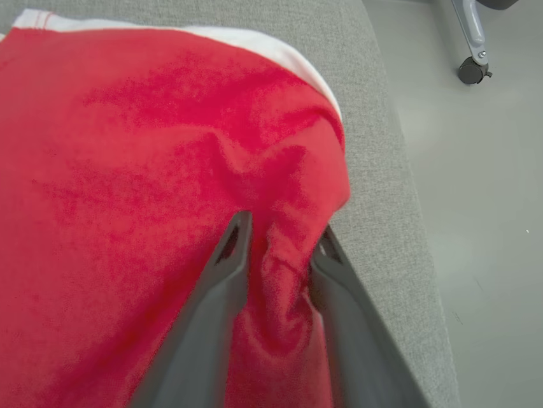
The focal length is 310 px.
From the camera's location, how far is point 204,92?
12.0cm

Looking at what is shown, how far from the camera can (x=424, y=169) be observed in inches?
26.51

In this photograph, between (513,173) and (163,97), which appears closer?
(163,97)

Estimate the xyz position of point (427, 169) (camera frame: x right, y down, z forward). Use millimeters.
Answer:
(336, -75, 676)

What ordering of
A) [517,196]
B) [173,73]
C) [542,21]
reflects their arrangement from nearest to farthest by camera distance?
[173,73] → [517,196] → [542,21]

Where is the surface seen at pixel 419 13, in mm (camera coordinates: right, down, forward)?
(359, -463, 740)

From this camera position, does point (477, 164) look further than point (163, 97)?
Yes

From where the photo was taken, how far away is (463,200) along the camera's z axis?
0.694m

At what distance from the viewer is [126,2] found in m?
0.148

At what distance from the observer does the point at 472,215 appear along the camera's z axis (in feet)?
2.237

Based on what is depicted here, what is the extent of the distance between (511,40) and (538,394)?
868 mm

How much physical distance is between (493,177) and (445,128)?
168mm

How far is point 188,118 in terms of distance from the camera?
0.121 m

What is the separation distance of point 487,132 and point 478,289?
0.387 m

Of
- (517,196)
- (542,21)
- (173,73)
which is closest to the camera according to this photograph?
(173,73)

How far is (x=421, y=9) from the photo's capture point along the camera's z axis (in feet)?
2.438

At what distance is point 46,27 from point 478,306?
726 mm

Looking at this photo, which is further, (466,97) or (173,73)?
(466,97)

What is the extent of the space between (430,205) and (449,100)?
0.882 feet

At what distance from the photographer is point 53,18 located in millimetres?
129

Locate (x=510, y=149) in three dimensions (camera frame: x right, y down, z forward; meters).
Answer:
(0.593, -0.135, 0.769)

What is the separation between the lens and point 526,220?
693mm

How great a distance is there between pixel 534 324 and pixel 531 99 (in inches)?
21.37
